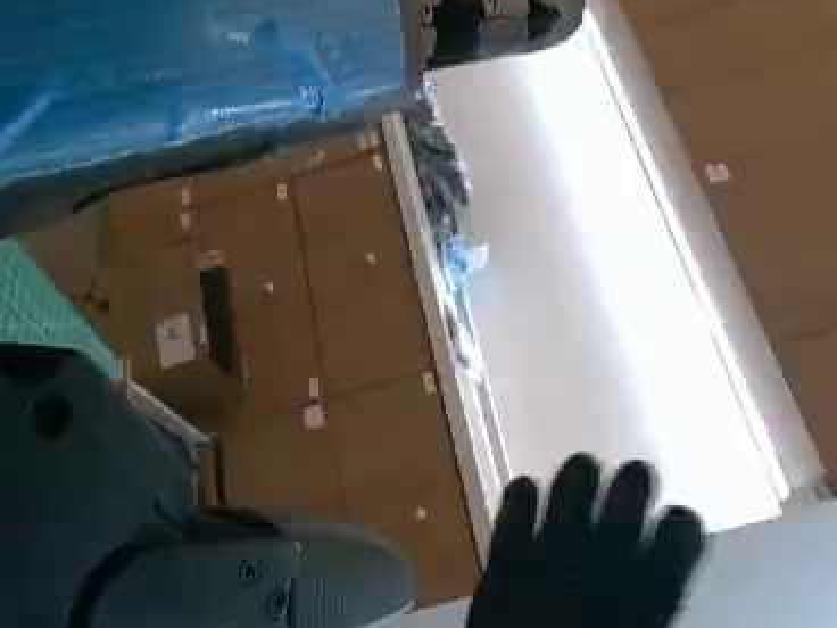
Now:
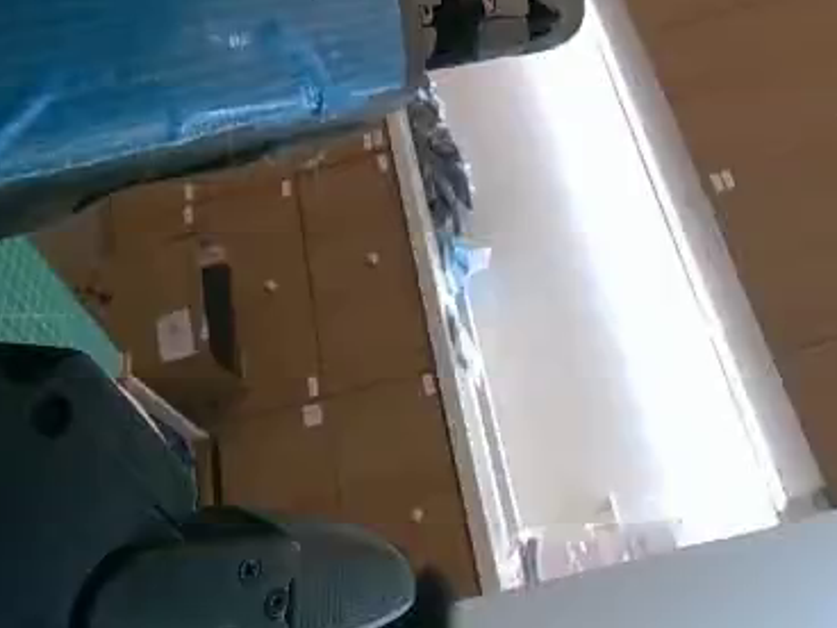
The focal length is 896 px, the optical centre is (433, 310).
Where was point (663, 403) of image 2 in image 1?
[663, 397]
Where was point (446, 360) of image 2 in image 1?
[446, 358]
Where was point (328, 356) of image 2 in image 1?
[328, 357]
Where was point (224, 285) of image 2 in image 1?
[222, 289]
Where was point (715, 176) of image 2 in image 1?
[709, 168]
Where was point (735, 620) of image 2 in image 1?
[739, 610]
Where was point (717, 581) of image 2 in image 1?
[720, 572]
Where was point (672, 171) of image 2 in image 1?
[667, 165]
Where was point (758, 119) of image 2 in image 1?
[752, 110]
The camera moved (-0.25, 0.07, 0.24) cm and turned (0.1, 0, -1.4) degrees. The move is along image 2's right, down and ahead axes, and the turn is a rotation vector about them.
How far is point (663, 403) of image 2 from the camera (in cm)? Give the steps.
Match in image 1: (663, 397)
Lens distortion: small
With the camera's turn undone = (663, 397) rotated by (-0.1, 0, 1.4) degrees = (661, 404)
Disparity in x = 661 − 663 = -2 px, too small to triangulate
Depth ≈ 207.8 cm
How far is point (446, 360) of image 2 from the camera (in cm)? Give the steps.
Match in image 1: (446, 358)
Lens distortion: small
With the camera's turn undone = (446, 358) rotated by (-0.1, 0, 1.4) degrees = (445, 360)
Disparity in x = 445 − 446 = -1 px, too small to triangulate
Depth ≈ 195.7 cm
